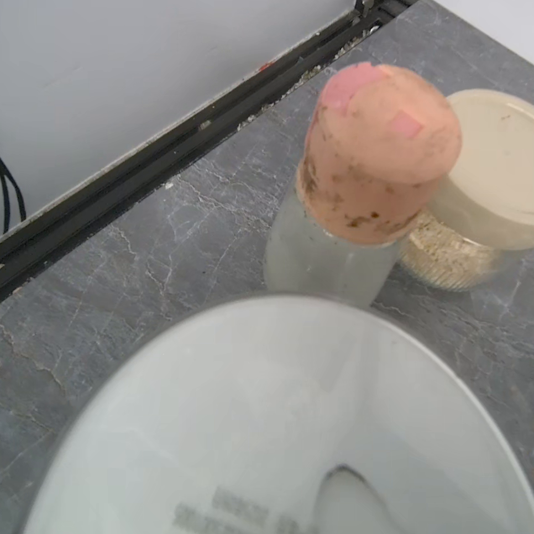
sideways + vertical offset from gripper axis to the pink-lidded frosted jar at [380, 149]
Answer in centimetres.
The sideways and vertical offset from the gripper's axis to the pink-lidded frosted jar at [380, 149] is 2.9 centimetres right and 6.4 centimetres up.
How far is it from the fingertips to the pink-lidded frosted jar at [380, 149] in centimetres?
8.6 centimetres, roughly.
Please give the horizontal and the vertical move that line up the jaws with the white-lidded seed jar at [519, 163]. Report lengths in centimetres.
11.2 centimetres right and 4.5 centimetres up, then it's aligned.
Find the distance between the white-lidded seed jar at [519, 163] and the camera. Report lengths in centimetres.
Maybe 17.4 centimetres.
